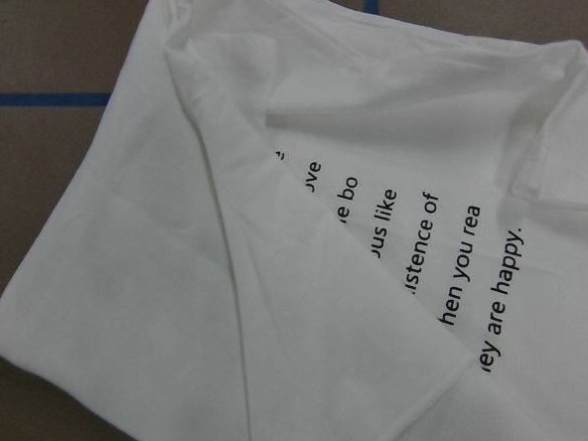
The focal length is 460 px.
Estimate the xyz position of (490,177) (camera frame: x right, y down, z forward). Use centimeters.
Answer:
(10.9, -2.4, 25.4)

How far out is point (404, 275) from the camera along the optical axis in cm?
24.3

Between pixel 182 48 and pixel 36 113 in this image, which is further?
pixel 36 113

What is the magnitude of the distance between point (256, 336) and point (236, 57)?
0.542 feet

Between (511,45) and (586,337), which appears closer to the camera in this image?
(586,337)

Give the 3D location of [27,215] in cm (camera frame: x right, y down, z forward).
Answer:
(-16.3, -0.3, 28.3)

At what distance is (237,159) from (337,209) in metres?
0.061

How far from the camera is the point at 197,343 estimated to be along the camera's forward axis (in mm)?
229

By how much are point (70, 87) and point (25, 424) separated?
206mm

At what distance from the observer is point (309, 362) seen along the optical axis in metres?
0.225

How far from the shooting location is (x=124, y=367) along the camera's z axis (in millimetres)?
226

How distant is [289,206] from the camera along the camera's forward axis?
0.813ft

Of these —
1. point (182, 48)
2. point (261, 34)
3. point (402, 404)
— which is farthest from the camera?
point (261, 34)

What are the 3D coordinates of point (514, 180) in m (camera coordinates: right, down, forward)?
(0.122, -0.022, 0.252)

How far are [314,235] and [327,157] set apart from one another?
5.1 centimetres

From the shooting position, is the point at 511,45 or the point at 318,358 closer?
the point at 318,358

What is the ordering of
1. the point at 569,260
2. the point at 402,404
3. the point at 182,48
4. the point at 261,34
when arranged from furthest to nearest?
the point at 261,34 → the point at 182,48 → the point at 569,260 → the point at 402,404

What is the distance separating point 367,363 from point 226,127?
0.147m

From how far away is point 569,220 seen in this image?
24.2cm

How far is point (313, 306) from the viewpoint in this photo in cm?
23.2

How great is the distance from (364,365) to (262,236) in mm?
82

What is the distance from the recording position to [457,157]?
25.9 cm

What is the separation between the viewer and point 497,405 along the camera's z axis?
21.8cm
